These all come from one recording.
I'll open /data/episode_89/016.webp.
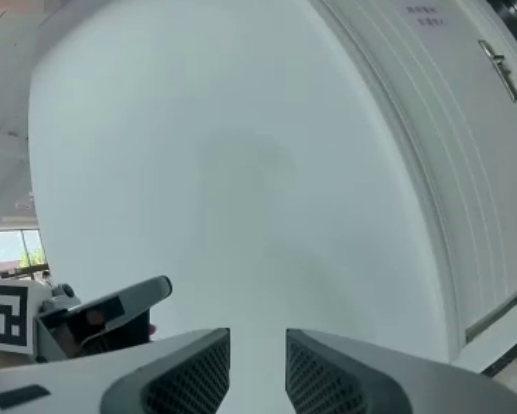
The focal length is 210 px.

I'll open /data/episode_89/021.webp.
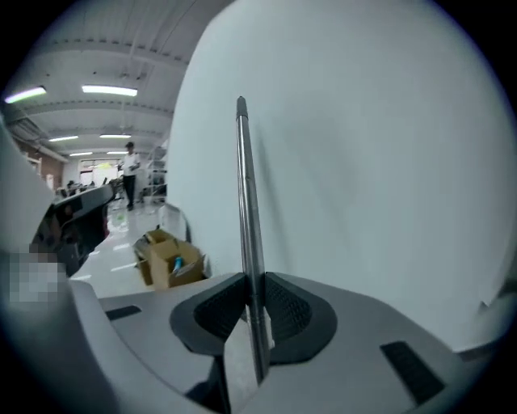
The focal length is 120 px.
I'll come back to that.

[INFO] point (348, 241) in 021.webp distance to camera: 183mm
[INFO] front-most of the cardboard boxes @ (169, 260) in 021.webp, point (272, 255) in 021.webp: point (272, 255) in 021.webp
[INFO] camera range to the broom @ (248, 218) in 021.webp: 131mm
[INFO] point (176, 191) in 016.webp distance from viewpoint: 676mm
